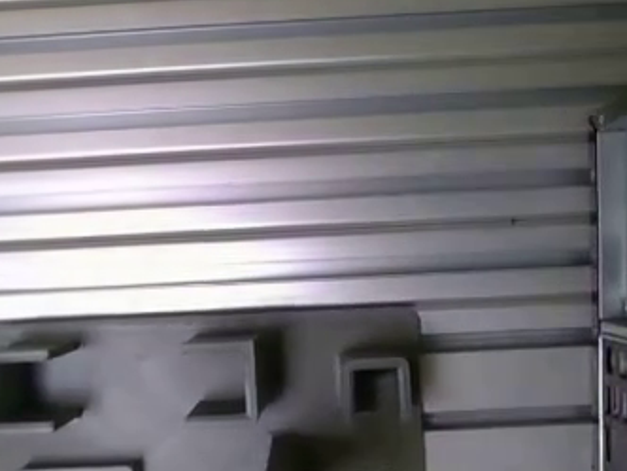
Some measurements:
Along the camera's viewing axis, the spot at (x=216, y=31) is 37.3 cm out.
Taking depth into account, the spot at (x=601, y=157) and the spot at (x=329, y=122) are 13.1 cm apart.
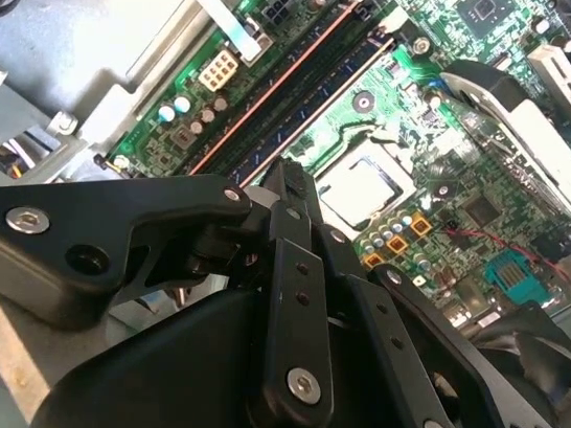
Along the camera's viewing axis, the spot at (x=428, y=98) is 22.2 cm out.
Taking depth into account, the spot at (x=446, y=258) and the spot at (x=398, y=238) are 4.2 cm apart.
